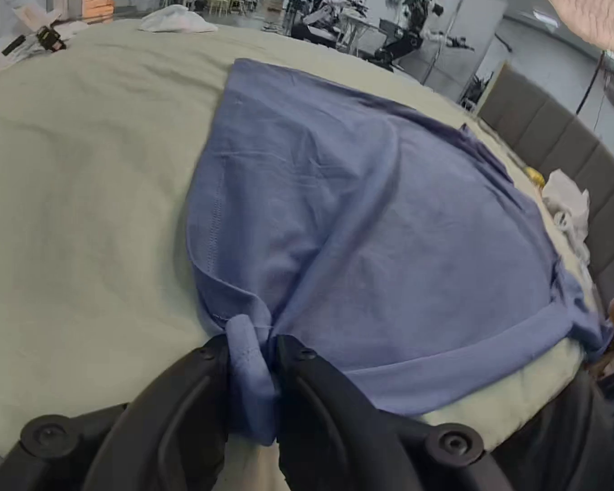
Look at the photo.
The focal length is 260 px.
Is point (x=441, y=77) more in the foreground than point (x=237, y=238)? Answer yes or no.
No
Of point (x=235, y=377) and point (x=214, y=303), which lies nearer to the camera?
It's point (x=235, y=377).
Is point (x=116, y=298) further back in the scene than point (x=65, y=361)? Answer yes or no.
Yes
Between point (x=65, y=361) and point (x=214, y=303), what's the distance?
Just about 0.078 metres.
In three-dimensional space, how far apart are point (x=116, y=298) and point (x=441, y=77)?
roughly 3.792 metres
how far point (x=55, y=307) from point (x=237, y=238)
Estimated: 0.107 metres.
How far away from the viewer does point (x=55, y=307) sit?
Depth: 0.080 metres.
